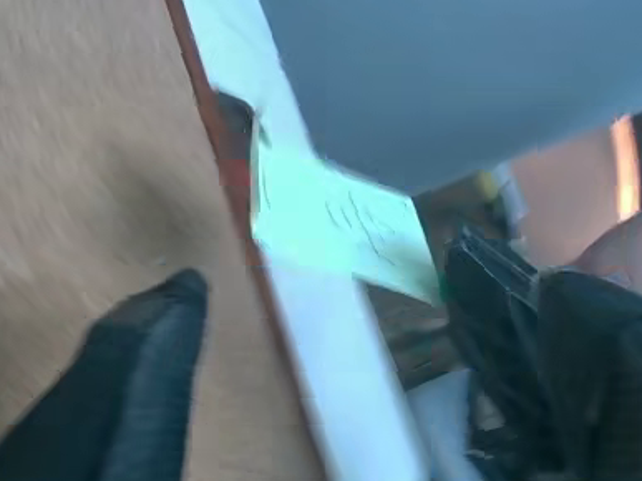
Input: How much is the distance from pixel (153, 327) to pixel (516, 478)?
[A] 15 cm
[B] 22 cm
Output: A
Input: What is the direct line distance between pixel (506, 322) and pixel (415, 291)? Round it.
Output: 3 cm.
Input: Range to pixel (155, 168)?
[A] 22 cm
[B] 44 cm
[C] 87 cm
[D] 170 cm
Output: A
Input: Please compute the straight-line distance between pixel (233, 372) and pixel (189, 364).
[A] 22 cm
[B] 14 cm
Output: B
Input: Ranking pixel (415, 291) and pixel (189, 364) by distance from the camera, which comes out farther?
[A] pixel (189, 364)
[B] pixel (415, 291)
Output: B
